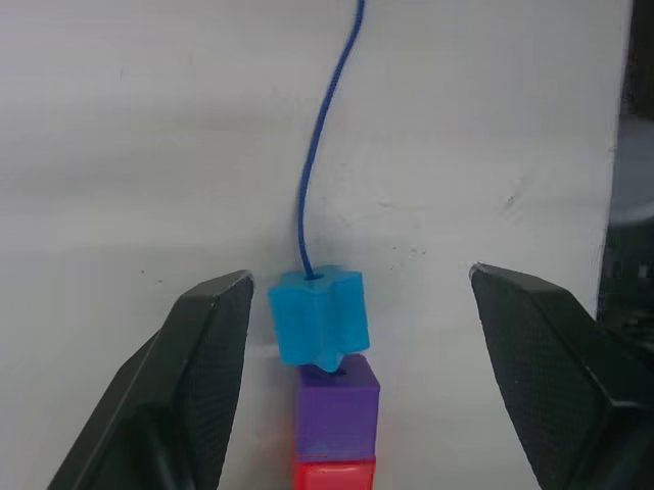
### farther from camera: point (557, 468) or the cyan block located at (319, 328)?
The cyan block located at (319, 328).

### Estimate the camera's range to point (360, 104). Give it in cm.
14.9 centimeters.

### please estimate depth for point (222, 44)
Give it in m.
0.138 meters.

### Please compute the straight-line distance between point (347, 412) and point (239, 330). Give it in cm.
6.8 centimeters.

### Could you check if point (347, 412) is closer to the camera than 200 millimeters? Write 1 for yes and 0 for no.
1

